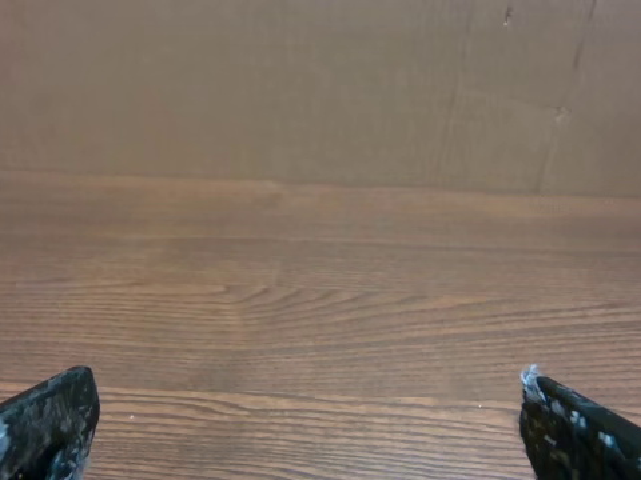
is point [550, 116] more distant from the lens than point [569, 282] Yep.
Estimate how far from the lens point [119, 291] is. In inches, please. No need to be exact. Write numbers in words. Fifteen inches.
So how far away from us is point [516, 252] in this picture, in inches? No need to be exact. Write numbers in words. Nineteen inches.
